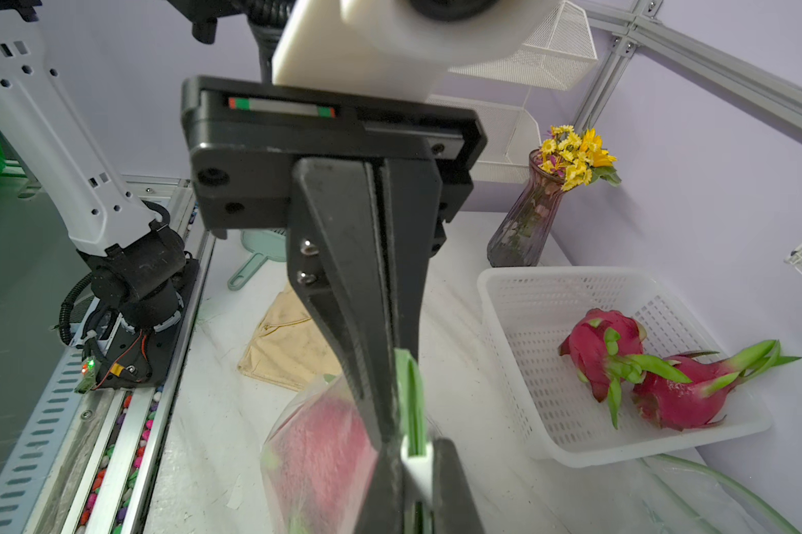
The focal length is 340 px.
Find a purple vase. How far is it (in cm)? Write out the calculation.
Location: (516, 243)
Edge pixels: (512, 207), (551, 225)
Size in the image = sqrt((551 - 512)^2 + (225 - 207)^2) = 43 px
Physical size ≈ 7.4 cm
Depth = focal length * physical size / size in the image = 340 * 7.4 / 43 = 58.5 cm
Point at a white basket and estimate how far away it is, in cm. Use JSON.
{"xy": [533, 301], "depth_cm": 57.9}
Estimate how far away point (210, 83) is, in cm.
9.7
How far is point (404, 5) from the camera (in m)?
0.062
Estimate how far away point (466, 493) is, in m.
0.074
